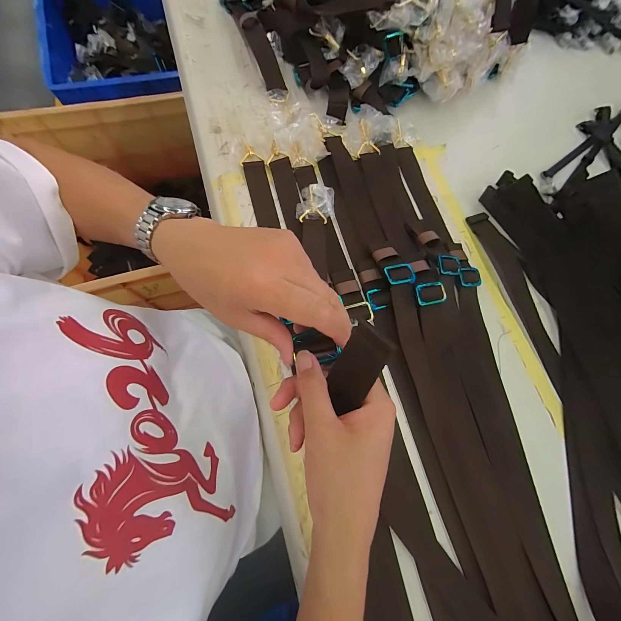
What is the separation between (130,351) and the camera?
235 millimetres

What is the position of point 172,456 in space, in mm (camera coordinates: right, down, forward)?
(-116, 122, 235)

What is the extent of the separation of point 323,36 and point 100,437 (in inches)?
26.51

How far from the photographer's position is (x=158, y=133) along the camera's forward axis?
1.01 m

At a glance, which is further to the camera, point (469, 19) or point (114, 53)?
point (114, 53)

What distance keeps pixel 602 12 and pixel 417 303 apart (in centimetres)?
83.6

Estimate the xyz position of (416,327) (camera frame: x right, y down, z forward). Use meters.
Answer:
(0.154, 0.024, 0.406)

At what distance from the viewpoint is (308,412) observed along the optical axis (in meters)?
0.21

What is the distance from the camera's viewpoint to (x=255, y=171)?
46.8cm

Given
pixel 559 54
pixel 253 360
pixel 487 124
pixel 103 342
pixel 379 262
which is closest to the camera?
pixel 103 342

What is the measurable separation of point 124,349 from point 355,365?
189mm

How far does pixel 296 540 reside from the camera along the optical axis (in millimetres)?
327

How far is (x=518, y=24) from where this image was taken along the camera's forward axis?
499 millimetres

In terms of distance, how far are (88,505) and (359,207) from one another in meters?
0.46

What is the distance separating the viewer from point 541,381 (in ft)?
1.37

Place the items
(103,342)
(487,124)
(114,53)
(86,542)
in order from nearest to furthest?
(86,542) < (103,342) < (487,124) < (114,53)

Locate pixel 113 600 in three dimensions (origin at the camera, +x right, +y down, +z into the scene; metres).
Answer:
(-0.108, 0.159, 0.154)

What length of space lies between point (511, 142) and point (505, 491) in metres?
0.62

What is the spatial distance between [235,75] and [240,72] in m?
0.02

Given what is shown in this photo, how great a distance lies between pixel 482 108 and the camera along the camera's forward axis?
22.57 inches

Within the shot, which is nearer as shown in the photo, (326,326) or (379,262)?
(326,326)

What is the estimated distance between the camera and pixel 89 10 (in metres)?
1.09
